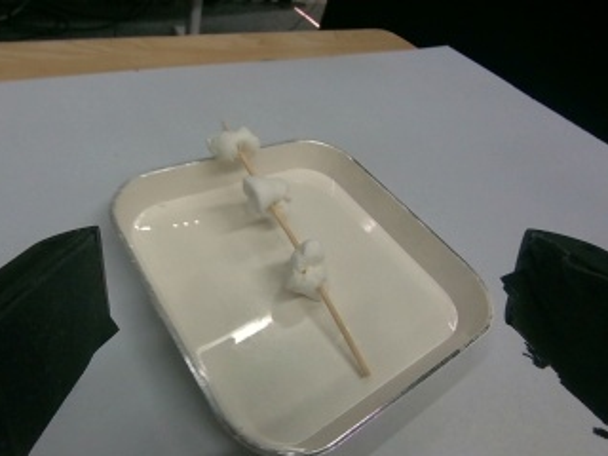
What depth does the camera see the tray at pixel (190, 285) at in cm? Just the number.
18.6

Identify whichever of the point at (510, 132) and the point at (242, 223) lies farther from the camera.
point at (510, 132)

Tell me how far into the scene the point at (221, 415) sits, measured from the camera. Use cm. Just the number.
13.5

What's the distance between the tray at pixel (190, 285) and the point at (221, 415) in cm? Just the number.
6.7

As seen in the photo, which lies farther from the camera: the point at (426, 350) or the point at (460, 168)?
point at (460, 168)

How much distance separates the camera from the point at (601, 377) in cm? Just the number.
6.9

